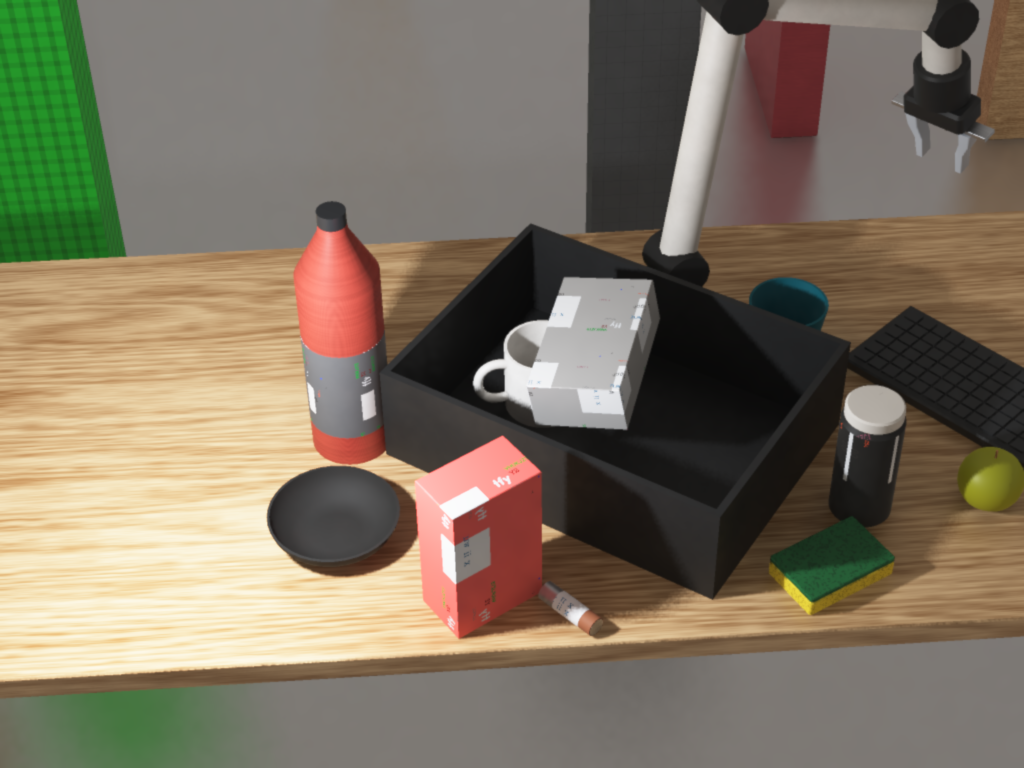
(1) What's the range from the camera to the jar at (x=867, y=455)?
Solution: 1.87 meters
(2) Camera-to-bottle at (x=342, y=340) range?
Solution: 1.90 meters
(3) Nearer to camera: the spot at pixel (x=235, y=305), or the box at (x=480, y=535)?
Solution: The box at (x=480, y=535)
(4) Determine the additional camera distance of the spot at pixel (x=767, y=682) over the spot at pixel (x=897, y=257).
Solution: 0.70 meters
